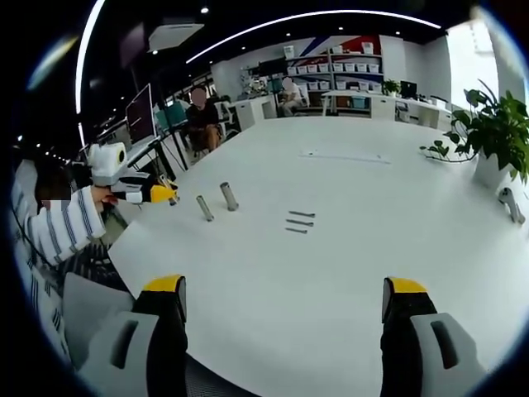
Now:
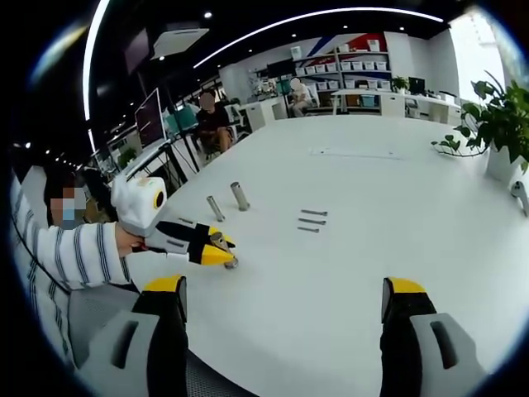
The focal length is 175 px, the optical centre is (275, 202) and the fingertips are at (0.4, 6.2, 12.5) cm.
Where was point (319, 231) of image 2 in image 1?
[307, 233]
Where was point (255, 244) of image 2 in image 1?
[245, 244]
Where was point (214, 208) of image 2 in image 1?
[203, 208]
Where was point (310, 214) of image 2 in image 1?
[297, 215]
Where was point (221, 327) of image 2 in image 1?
[215, 326]
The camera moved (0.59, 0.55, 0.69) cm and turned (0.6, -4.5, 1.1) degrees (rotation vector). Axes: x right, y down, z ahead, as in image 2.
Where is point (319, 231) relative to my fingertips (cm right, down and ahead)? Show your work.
Match in image 1: (307, 233)
Lens distortion: small
Corrected for the turn = (307, 233) rotated by (-0.6, 4.5, -1.1) degrees = (322, 235)
Shift in y = 235 - 231 = 4 px, too small to triangulate
Depth ≈ 28.3 cm
Right of the camera ≈ 7.3 cm
Down from the camera ≈ 5.0 cm
From the fingertips = (right, down, depth) - fingertips = (7.3, 5.0, 28.3) - (0.4, 6.2, 12.5) = (6.9, -1.2, 15.8) cm
Between the fingers? no
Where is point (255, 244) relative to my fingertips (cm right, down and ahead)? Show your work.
Match in image 1: (245, 244)
Lens distortion: small
Corrected for the turn = (245, 244) rotated by (-0.6, 4.5, -1.1) degrees = (260, 246)
Shift in x = 260 - 255 = 5 px, too small to triangulate
Depth ≈ 29.6 cm
Right of the camera ≈ -3.5 cm
Down from the camera ≈ 7.4 cm
From the fingertips = (right, down, depth) - fingertips = (-3.5, 7.4, 29.6) - (0.4, 6.2, 12.5) = (-3.9, 1.2, 17.1) cm
Between the fingers? no
